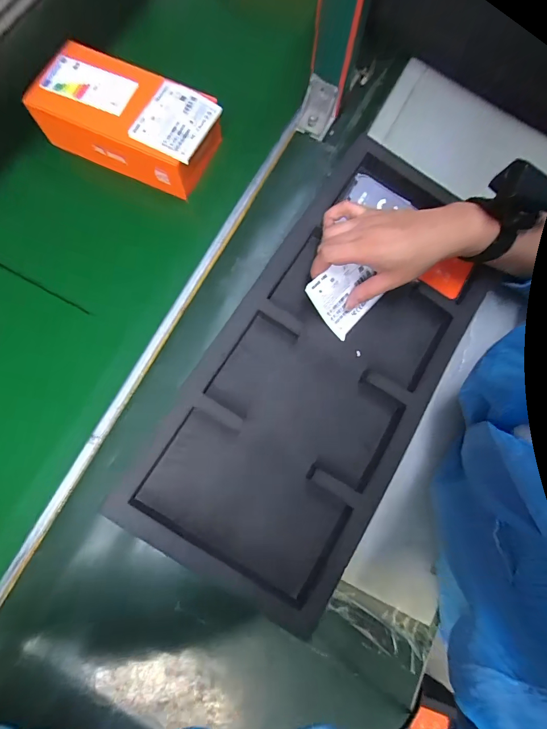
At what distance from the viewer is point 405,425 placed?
13.81 inches

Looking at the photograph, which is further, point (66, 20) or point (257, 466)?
point (66, 20)

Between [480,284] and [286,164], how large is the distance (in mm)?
265

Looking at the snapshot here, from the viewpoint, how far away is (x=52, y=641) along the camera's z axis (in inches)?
12.51

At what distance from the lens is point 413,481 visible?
0.383m

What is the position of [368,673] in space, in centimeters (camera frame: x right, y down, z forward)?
(9.4, 30.5, 34.0)

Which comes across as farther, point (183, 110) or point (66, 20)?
point (66, 20)

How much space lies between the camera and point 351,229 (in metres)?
0.346

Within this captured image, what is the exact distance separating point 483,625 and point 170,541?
0.788ft

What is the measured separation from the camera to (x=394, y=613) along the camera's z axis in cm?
35.1

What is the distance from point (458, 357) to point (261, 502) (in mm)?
280

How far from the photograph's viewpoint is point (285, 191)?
1.362 ft

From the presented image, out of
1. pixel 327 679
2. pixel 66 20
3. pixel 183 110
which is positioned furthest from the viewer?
pixel 66 20

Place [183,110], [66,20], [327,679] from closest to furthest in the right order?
[327,679] < [183,110] < [66,20]

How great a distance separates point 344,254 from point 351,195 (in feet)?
0.357

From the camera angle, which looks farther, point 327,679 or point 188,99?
point 188,99

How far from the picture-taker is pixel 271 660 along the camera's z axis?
1.089 ft

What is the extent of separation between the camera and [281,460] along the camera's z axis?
0.353 meters

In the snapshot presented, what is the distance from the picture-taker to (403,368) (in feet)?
1.247

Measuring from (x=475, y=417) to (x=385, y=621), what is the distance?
8.88 inches

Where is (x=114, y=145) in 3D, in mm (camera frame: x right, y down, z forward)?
(-175, -242, 380)

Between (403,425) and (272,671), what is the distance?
0.266m

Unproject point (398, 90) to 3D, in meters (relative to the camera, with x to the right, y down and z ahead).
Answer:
(0.158, -0.344, 0.434)
